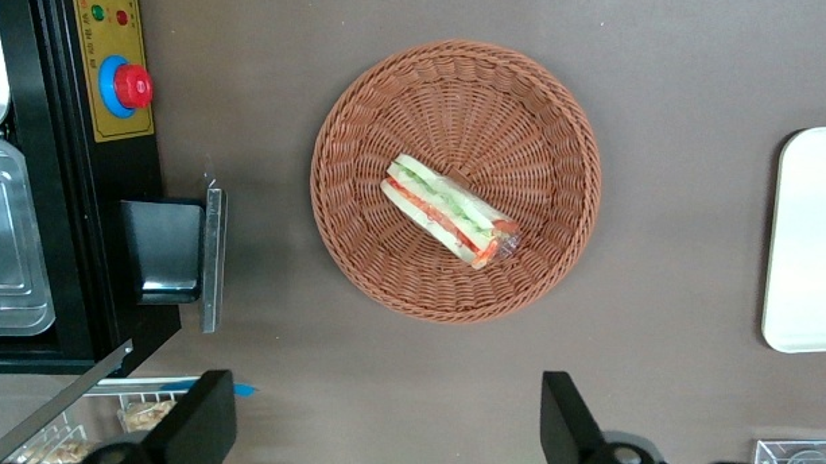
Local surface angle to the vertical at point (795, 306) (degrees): 88°
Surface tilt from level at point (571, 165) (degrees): 62°
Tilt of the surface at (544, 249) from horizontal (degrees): 57°
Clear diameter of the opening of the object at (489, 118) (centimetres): 27.5cm
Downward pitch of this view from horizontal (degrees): 72°
